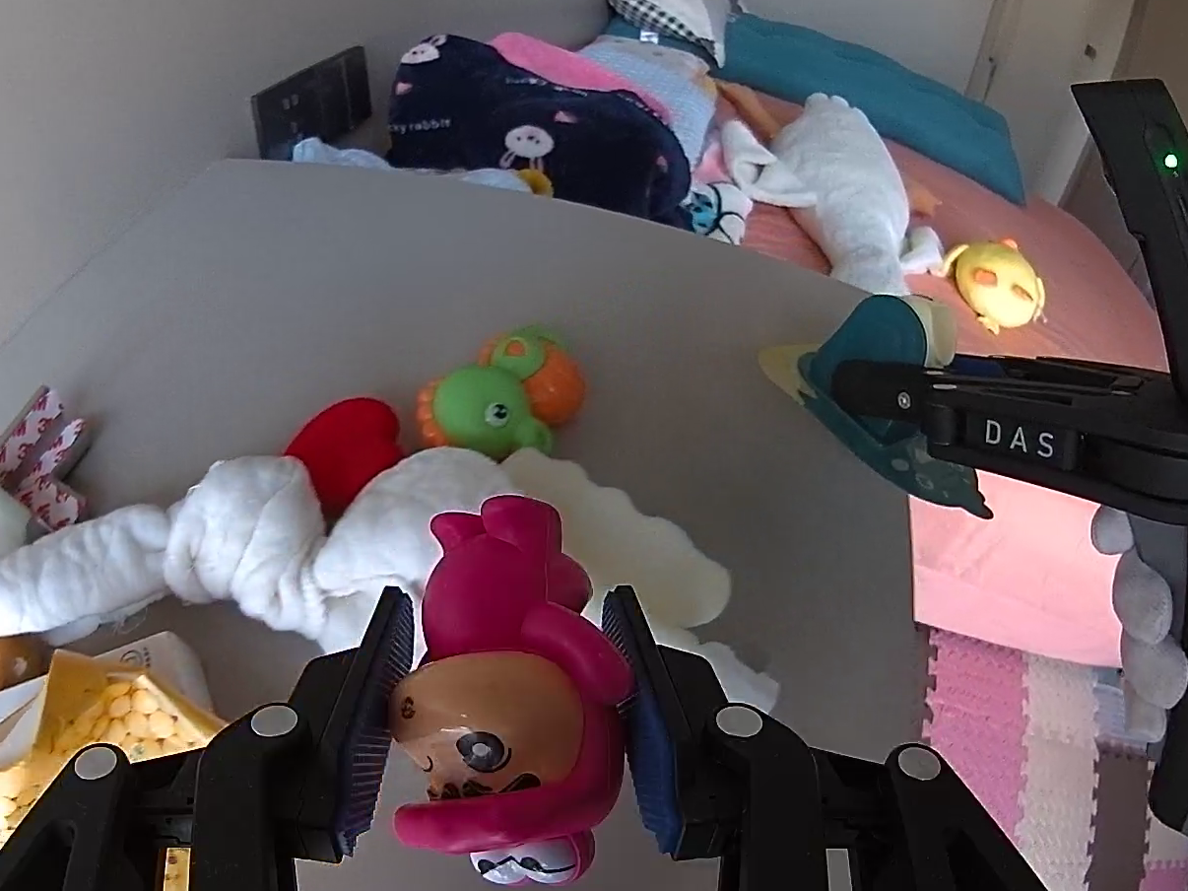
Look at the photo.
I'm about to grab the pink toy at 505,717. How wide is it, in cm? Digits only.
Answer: 3.3
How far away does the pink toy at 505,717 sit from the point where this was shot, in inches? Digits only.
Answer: 3.2
